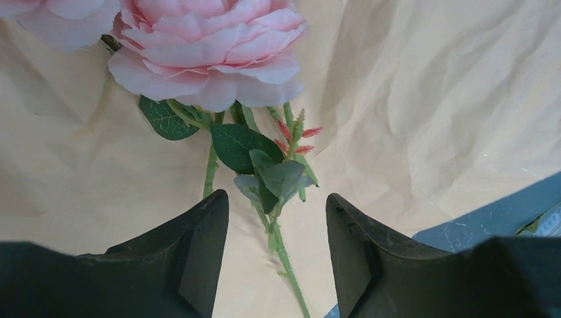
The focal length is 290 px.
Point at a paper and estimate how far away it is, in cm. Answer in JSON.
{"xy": [431, 96], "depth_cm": 18.0}
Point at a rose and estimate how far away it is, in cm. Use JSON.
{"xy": [205, 55], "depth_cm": 9.5}
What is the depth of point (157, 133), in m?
0.158
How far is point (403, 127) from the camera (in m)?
0.196
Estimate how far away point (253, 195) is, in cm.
15.9
